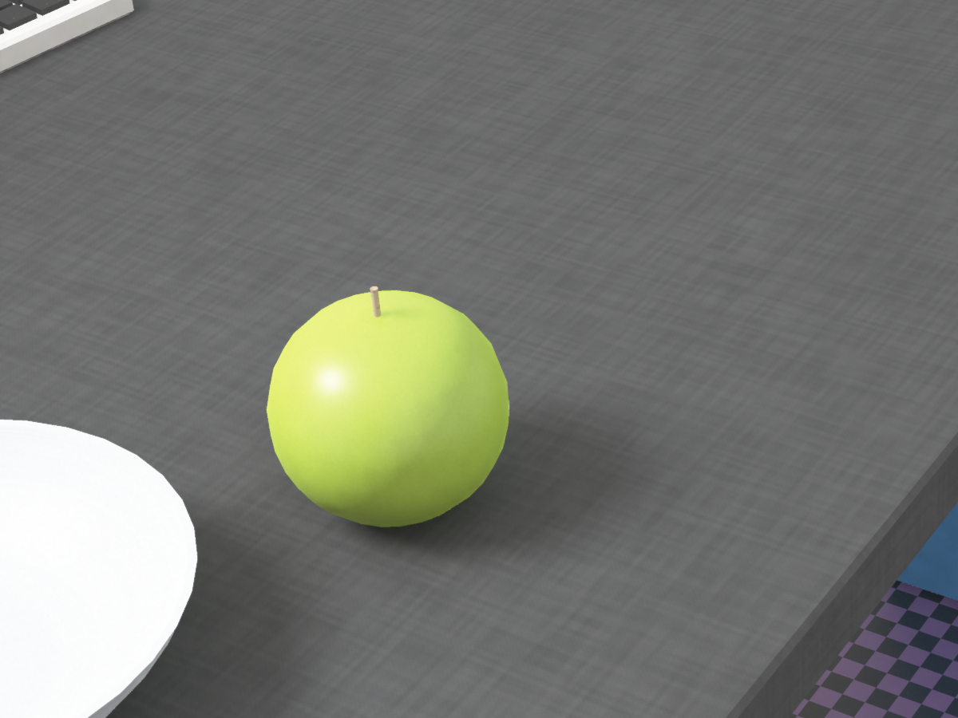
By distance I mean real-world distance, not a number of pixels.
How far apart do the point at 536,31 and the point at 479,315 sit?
237 mm

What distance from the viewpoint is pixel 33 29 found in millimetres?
1082

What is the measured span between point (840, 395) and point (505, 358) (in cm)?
12.2

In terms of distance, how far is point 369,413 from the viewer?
0.728 meters

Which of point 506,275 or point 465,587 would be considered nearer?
point 465,587

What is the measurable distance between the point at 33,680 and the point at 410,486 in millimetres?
131

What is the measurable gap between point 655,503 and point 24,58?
45.0 cm

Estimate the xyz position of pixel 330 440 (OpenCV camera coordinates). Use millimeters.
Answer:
(-47, 26, 733)

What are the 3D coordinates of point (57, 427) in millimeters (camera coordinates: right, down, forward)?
(-139, 23, 772)

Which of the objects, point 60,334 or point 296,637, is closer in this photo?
point 296,637

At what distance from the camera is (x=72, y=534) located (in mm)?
761

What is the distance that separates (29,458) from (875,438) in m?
0.284

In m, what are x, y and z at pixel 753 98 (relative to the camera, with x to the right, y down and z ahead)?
(0.117, -0.112, 1.001)

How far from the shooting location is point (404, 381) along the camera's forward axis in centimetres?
73.0

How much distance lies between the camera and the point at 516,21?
3.546ft

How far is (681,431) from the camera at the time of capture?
806 millimetres

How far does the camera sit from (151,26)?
1107 millimetres

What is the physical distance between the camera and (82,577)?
2.462ft

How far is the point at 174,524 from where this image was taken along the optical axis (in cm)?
72.8

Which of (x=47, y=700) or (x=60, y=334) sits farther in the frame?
(x=60, y=334)

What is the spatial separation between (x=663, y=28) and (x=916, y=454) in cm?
33.9
